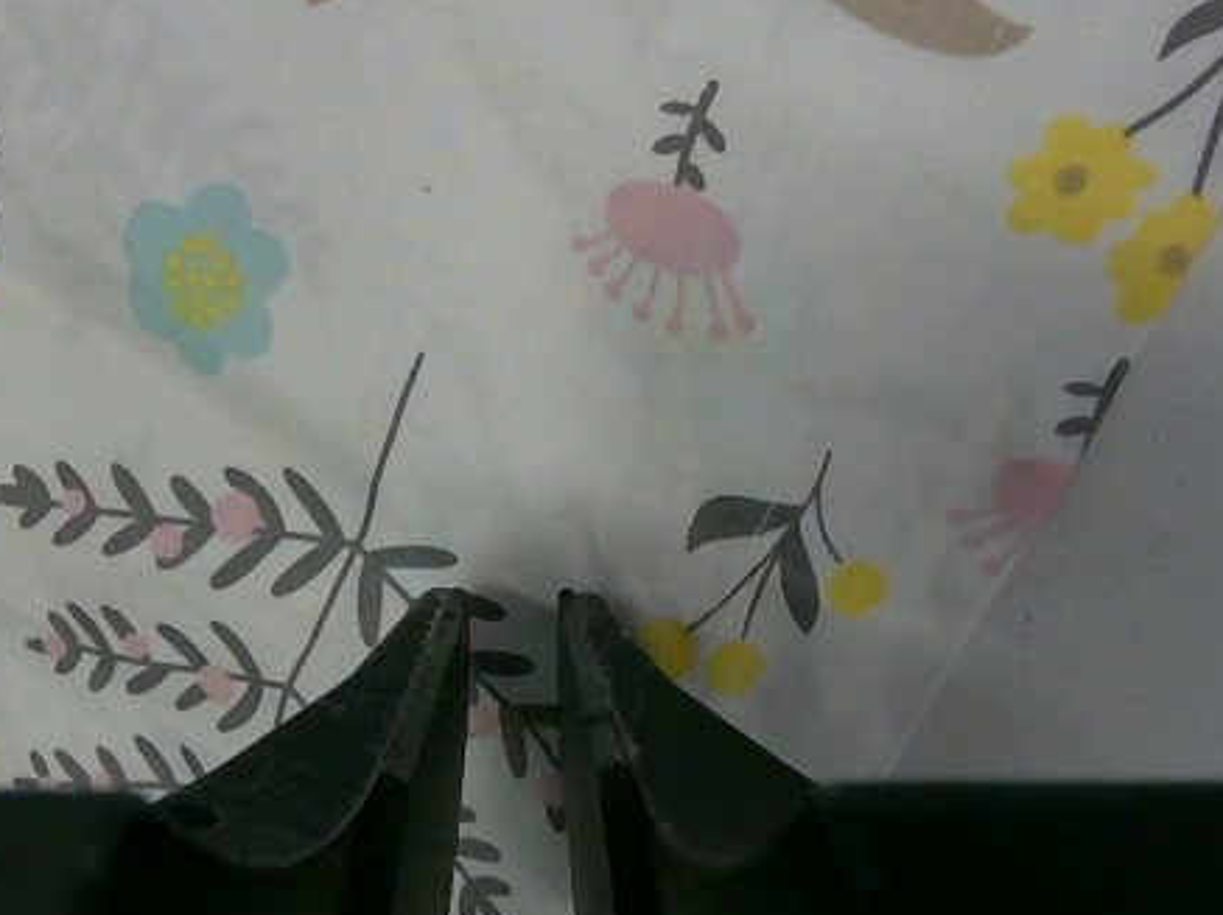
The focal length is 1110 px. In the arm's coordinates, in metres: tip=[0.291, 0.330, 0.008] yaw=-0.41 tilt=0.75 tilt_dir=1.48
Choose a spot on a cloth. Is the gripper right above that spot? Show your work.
Cloth: pixel (205, 228)
Going straight down, the gripper lands at: (511, 614)
Offset right in the image ≈ -0.042 m
Offset up in the image ≈ 0.052 m
Image right, in the arm's axes = (cos(yaw), sin(yaw)) = (cos(-0.41), sin(-0.41)) = (0.917, -0.399)
Image up, in the arm's axes = (-sin(yaw), cos(yaw)) = (0.399, 0.917)
Move = offset right × image right + offset up × image up = -0.042 × (0.917, -0.399) + 0.052 × (0.399, 0.917) = (-0.018, 0.064) m
New position = tip + move = (0.291, 0.330) + (-0.018, 0.064) = (0.273, 0.394) m
Length of the move = √((-0.018)² + 0.064²) = 0.066 m
Lined up (within 0.02 m)? 0.066 ≥ 0.02, so no
